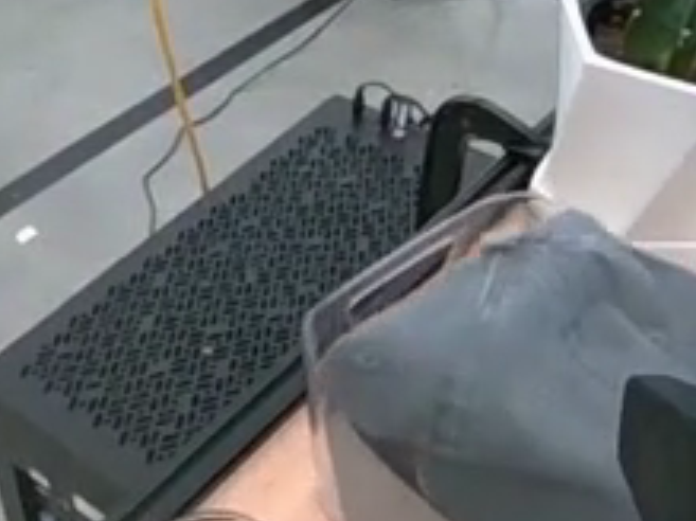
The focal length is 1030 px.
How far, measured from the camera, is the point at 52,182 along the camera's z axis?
2004 mm

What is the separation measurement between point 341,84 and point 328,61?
0.096m

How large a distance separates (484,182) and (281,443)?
0.792 ft

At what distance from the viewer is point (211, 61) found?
7.770ft

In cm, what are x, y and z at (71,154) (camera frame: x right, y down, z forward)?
(-57.7, -22.2, 207.6)

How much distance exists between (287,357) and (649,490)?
18.58 inches

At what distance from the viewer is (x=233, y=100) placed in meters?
2.257

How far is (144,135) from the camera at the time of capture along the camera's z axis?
7.037ft

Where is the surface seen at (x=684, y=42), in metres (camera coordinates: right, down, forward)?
(0.177, -0.118, 0.584)

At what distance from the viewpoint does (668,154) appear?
0.591m

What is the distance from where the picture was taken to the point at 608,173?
0.624m

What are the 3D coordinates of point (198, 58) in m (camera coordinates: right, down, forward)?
(-0.356, -0.474, 2.382)

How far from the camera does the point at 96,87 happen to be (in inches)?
89.28

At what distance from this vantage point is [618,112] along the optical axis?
0.592m

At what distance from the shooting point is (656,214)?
627 millimetres
